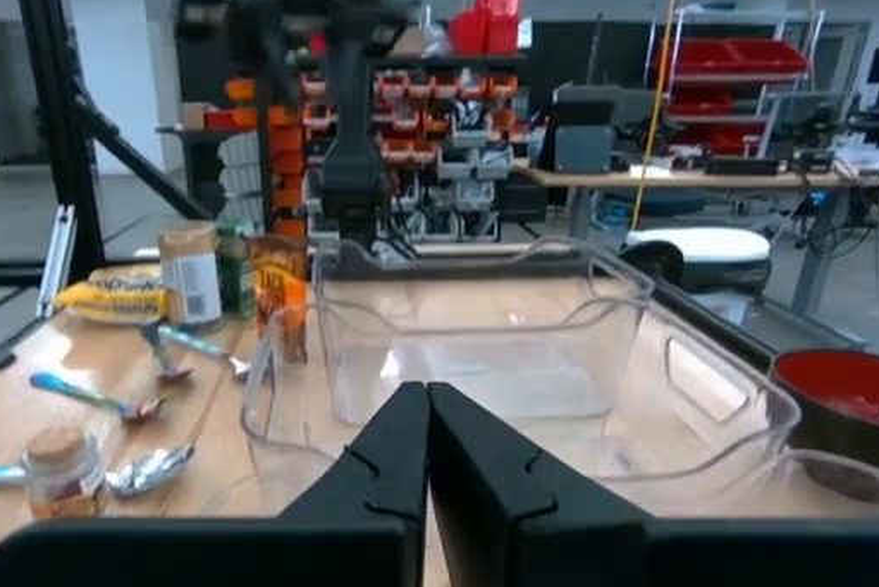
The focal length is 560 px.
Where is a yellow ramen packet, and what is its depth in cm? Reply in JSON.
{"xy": [119, 296], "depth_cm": 60.0}
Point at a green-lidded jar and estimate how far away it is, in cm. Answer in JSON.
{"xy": [234, 272], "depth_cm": 60.8}
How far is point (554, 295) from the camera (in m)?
0.702
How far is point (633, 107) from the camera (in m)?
2.442
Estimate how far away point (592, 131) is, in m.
2.203
